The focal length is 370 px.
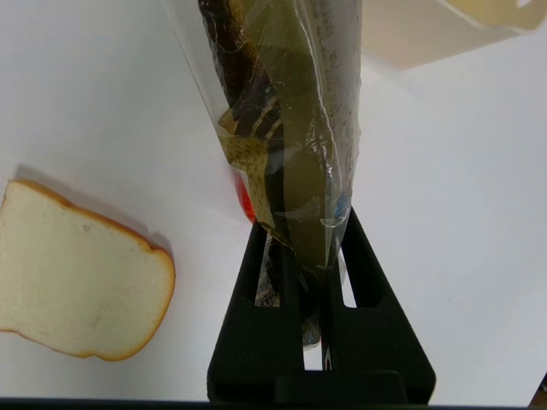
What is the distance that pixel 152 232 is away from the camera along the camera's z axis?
29.6 cm

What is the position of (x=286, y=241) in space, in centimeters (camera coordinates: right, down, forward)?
(0.3, 0.9, 8.8)

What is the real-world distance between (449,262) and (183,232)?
249 mm

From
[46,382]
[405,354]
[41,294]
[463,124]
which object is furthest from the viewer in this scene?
[463,124]

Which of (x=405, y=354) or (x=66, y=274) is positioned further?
(x=66, y=274)

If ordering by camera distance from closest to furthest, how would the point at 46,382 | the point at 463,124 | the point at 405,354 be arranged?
the point at 405,354
the point at 46,382
the point at 463,124

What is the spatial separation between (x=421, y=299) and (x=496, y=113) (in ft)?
0.614

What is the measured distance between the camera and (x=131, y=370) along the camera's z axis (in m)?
0.307

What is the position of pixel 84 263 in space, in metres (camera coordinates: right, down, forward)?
(-0.139, 0.043, 0.267)

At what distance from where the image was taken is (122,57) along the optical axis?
275 millimetres

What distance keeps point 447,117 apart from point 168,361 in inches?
12.82

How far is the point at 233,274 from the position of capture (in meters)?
0.313

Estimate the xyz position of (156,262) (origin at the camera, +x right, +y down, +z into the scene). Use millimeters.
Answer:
(-89, 44, 278)

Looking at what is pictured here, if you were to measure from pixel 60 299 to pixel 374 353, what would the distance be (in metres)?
0.268

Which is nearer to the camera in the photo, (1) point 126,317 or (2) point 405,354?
(2) point 405,354

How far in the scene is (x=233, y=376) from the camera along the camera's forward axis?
0.065 m

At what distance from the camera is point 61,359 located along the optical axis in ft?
0.960

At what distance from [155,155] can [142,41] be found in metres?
0.086

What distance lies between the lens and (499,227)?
36.0 centimetres

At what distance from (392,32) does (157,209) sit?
0.712 feet

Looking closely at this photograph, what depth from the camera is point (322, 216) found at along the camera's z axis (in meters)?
0.083

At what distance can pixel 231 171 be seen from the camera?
0.990 feet
